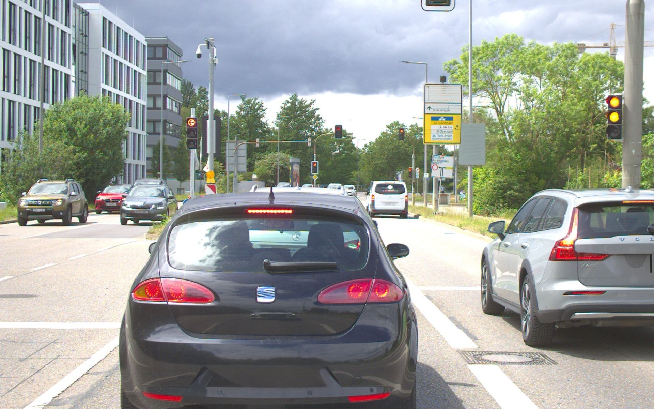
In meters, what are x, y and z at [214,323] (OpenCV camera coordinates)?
(-0.60, 0.66, 6.28)

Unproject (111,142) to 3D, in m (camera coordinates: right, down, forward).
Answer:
(-11.03, -2.97, 60.44)

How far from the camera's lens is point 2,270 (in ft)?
65.2

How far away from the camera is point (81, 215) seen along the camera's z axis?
136 feet

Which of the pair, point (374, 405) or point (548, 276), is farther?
point (548, 276)

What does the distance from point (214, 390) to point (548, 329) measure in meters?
5.04

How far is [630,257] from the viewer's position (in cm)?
998

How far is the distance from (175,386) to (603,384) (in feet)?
13.3

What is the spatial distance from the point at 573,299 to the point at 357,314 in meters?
4.14

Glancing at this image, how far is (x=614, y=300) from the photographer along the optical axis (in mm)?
10040

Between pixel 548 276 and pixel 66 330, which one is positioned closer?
pixel 548 276

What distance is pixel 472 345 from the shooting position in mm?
11070

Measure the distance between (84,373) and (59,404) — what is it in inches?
47.9

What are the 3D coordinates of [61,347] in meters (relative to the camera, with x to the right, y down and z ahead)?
(-2.43, 1.34, 10.74)

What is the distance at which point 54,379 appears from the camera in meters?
9.10

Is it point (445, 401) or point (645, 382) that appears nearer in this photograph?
point (445, 401)

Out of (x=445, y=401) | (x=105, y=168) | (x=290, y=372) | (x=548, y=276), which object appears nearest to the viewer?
(x=290, y=372)

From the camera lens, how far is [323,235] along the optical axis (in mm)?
6543

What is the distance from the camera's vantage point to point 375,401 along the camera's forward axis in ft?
20.5

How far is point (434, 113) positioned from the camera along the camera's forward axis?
2647 inches

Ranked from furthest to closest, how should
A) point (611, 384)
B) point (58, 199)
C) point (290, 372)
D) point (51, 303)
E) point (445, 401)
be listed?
point (58, 199)
point (51, 303)
point (611, 384)
point (445, 401)
point (290, 372)

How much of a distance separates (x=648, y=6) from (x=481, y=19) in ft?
80.2

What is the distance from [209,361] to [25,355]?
440 cm
